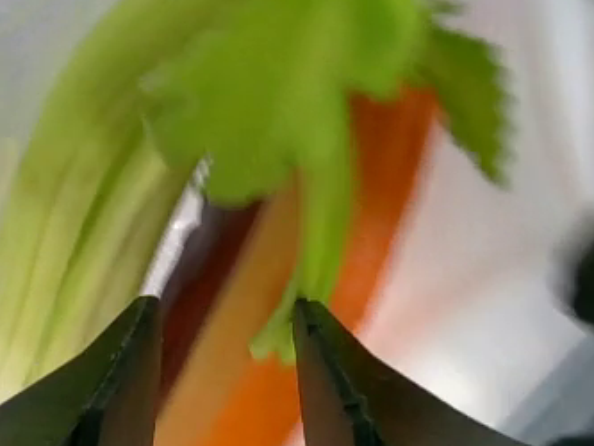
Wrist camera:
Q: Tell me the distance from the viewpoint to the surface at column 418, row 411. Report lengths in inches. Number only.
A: 3.5
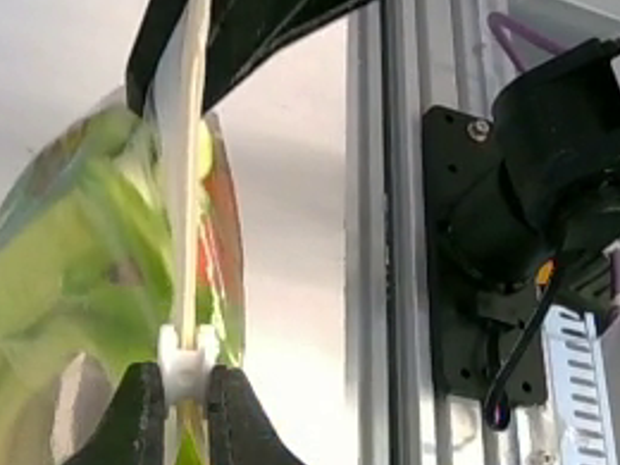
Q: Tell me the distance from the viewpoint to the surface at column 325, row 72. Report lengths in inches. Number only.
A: 24.1
